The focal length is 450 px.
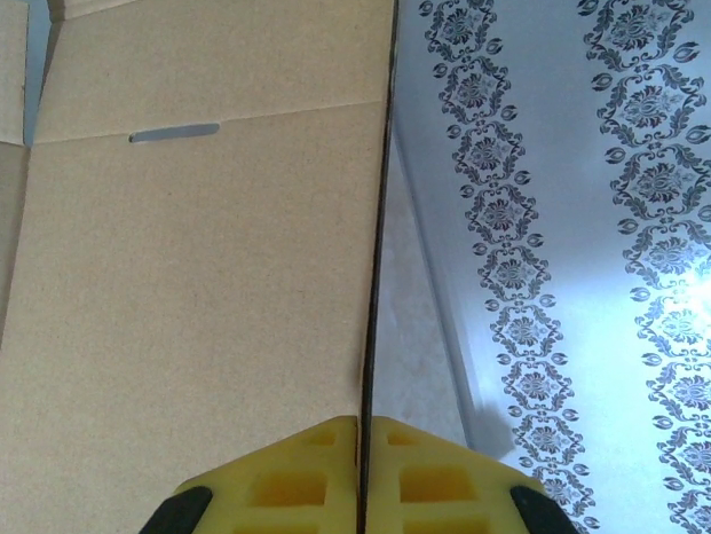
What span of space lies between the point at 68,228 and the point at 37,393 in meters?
0.064

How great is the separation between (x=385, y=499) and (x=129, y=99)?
165mm

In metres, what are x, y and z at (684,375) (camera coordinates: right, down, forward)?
(0.277, 0.091, 0.375)

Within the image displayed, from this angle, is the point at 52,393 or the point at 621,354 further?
the point at 621,354

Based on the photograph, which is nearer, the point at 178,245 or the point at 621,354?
the point at 178,245

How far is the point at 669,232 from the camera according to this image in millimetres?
357

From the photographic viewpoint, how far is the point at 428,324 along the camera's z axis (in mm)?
445

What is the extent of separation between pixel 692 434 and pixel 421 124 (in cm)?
37.2

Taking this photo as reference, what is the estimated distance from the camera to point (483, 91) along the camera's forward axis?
416 mm

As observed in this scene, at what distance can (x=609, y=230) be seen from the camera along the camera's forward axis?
383mm

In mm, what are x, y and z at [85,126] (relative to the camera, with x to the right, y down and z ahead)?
(-102, -53, 169)

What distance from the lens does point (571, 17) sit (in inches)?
14.23

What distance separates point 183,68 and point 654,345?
413mm

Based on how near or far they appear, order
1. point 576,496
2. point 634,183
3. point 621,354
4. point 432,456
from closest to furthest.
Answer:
point 432,456, point 634,183, point 621,354, point 576,496

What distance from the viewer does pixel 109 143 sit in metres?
0.167

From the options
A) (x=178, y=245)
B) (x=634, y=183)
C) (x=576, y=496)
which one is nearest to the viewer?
(x=178, y=245)

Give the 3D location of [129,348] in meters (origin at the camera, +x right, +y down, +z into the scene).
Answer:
(-0.081, 0.029, 0.161)

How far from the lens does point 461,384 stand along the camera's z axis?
50.0 cm

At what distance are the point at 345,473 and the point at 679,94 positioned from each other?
39.3 cm

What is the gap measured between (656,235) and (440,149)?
0.675ft

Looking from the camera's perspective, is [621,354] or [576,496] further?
[576,496]

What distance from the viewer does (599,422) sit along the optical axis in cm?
42.7

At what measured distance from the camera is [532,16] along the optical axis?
377 millimetres
